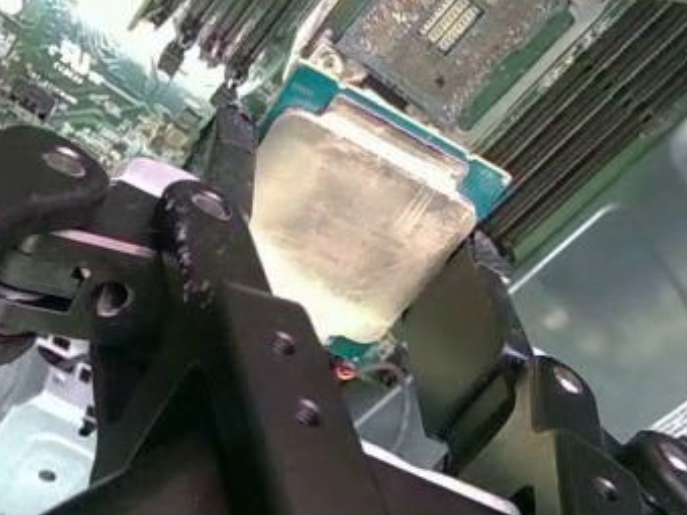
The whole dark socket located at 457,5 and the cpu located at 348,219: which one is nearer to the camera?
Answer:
cpu
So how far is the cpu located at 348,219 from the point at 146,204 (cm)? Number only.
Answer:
4.3
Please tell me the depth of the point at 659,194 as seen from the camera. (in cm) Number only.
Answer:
28.6
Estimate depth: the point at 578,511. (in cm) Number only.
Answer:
8.8
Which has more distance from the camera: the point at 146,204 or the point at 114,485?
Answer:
point at 146,204
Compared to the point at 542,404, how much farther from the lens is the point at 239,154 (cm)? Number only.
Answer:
2.0
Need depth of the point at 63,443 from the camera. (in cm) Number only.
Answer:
26.2
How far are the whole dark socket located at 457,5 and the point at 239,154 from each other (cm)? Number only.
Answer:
15.6
